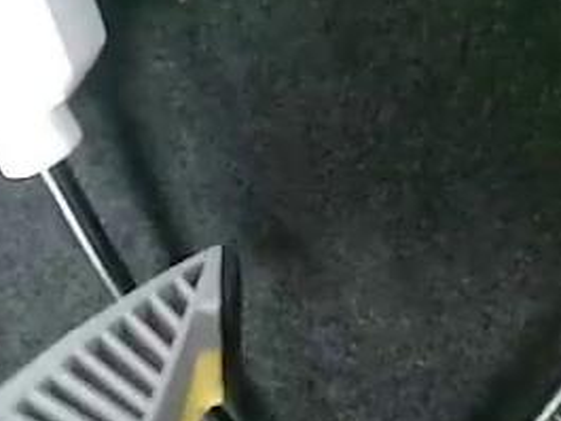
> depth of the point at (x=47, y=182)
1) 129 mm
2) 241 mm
1
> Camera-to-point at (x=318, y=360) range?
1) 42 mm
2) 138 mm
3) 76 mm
2
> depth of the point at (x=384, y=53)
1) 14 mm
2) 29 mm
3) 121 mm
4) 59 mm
3
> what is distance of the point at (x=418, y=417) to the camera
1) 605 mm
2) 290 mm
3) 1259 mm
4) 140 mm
4
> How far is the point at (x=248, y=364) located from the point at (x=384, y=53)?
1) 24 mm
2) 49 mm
2
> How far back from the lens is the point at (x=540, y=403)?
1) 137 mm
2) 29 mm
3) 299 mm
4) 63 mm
1
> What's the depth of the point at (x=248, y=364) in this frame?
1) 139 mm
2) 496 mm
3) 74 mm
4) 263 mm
1
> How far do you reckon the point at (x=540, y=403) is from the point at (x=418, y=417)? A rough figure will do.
17 mm
